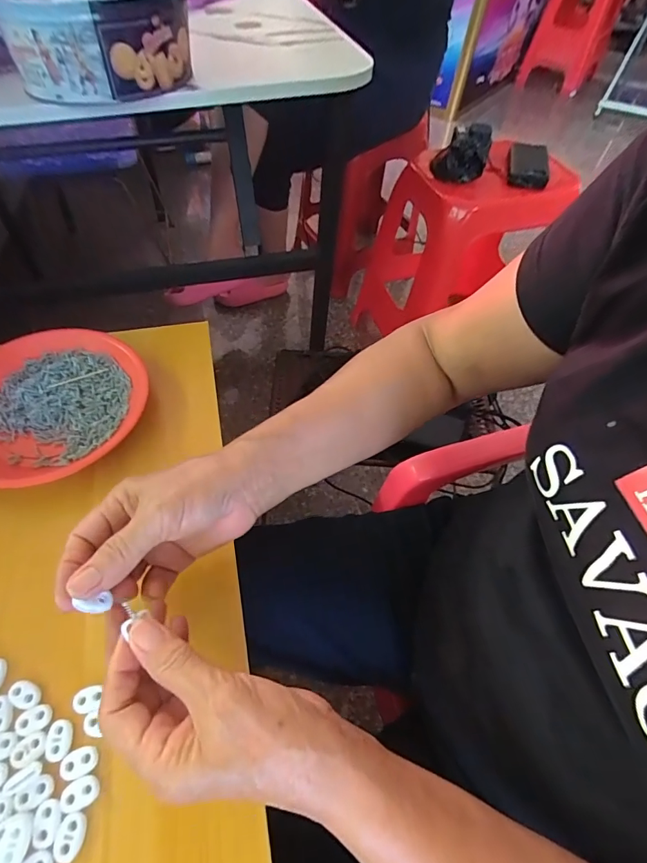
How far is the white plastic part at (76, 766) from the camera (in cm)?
26.4
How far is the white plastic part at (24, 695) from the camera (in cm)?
28.6
